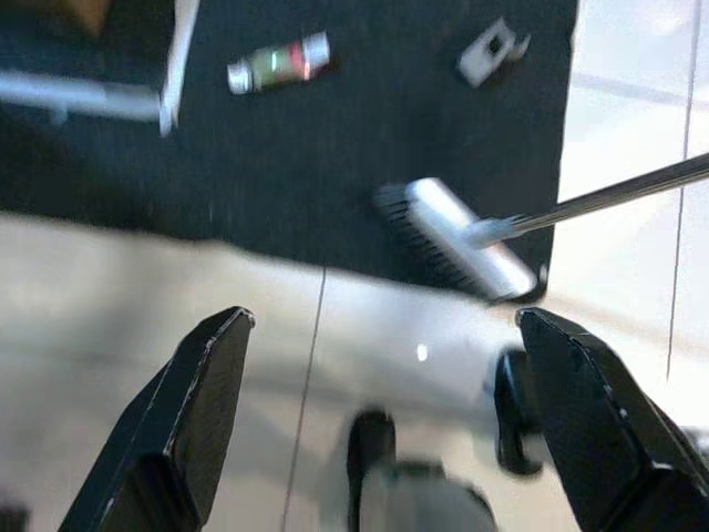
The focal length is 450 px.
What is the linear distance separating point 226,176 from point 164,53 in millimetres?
228

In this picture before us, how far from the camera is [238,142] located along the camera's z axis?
704 mm

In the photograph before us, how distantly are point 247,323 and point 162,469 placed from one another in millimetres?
46

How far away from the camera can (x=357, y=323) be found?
0.704m

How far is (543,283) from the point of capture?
729 millimetres

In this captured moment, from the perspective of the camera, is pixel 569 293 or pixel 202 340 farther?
pixel 569 293

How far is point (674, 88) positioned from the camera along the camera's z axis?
32.48 inches

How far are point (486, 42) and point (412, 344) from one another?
0.524 m

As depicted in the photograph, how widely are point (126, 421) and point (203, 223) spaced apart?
0.652m

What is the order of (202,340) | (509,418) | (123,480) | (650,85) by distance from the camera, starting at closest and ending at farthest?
(123,480)
(202,340)
(509,418)
(650,85)

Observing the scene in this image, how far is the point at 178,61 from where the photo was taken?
2.350ft

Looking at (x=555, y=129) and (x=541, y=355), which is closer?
(x=541, y=355)

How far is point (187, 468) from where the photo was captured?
2.88 inches

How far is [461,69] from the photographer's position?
0.760m

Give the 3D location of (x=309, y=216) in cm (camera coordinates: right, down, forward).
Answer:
(-7.2, -7.8, 70.0)

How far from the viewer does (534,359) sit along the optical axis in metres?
0.108

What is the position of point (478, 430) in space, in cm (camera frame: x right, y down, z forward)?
(18.7, 25.1, 69.8)

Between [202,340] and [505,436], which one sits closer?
[202,340]

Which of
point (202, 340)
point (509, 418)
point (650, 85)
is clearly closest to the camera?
point (202, 340)

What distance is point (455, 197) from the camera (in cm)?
72.9

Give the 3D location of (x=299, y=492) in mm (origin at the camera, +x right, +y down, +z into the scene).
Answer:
(-83, 329, 663)

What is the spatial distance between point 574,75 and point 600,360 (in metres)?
0.869

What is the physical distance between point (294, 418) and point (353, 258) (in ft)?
0.837
